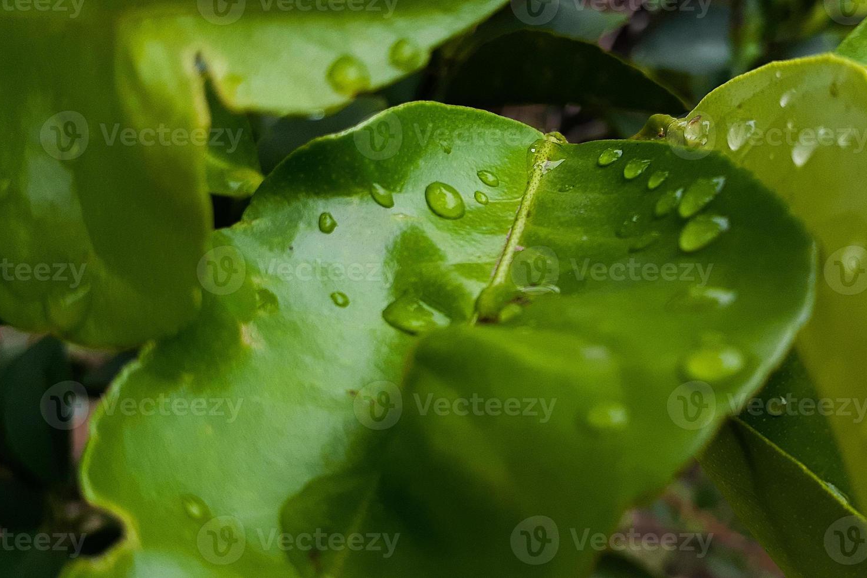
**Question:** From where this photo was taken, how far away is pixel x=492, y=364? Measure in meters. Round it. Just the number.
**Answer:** 0.05

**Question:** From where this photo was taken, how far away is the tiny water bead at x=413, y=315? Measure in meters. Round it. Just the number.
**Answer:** 0.06

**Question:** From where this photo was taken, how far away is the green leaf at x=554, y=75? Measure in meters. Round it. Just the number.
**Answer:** 0.11

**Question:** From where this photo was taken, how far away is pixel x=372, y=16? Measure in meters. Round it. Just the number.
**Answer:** 0.06

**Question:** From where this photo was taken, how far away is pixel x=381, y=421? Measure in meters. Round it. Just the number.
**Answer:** 0.06

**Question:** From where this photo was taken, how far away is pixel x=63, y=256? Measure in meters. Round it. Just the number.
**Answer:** 0.06

